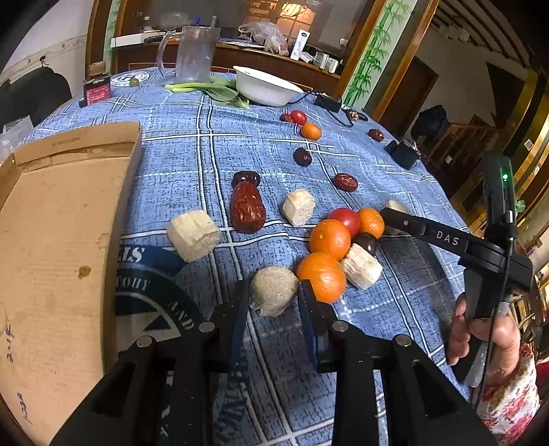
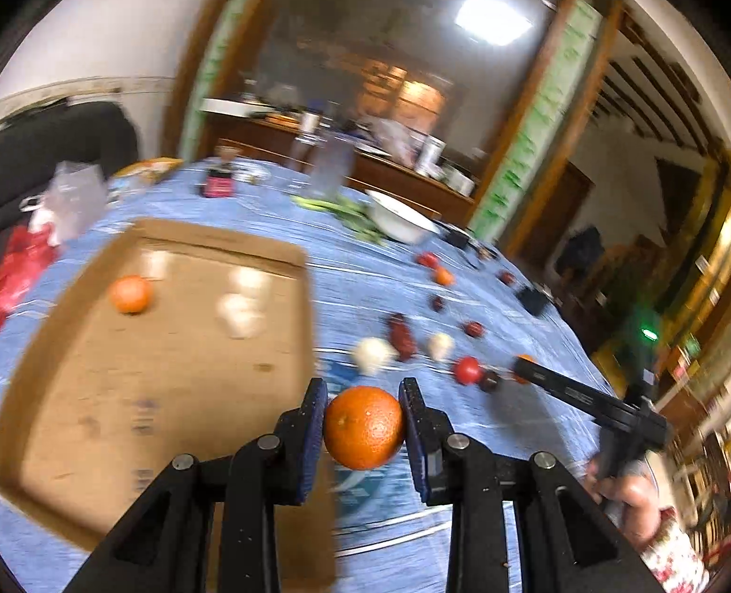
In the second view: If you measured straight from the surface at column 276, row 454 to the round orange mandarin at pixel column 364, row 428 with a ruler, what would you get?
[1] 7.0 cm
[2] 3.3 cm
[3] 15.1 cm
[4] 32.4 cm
2
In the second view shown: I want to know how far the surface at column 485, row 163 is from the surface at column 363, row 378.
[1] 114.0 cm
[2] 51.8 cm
1
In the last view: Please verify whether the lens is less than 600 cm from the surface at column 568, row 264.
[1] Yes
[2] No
1
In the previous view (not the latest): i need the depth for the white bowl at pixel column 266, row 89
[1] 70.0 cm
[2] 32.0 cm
2
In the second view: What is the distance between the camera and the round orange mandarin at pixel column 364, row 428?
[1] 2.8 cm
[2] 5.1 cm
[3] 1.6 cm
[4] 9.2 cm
4
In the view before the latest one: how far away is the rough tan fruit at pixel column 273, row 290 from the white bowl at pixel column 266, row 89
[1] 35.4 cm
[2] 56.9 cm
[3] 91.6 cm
1
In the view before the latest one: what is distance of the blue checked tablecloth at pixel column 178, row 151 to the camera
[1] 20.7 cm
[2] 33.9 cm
1
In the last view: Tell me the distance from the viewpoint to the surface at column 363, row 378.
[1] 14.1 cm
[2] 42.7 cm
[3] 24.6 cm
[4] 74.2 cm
3
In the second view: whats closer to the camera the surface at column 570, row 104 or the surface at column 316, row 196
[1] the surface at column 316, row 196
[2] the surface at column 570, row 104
1
